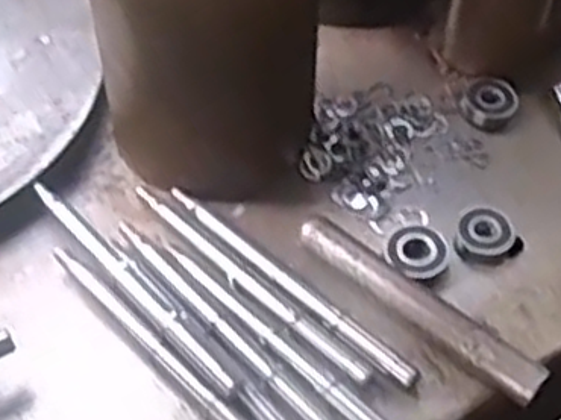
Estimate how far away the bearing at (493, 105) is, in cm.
57.9
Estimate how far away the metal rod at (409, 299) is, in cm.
48.9
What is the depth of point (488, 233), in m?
0.52
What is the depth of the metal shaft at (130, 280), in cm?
49.1
